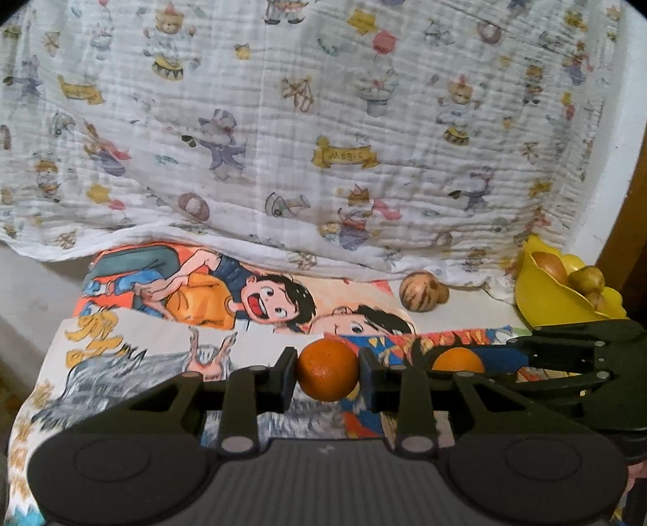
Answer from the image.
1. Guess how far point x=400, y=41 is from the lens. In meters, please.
0.245 m
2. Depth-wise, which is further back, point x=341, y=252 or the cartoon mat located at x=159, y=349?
Point x=341, y=252
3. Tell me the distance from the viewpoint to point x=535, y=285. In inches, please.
13.7 in
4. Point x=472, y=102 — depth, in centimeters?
28.9 cm
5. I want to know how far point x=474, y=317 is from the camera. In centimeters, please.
37.7 cm
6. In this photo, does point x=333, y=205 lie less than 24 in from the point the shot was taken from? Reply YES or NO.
YES
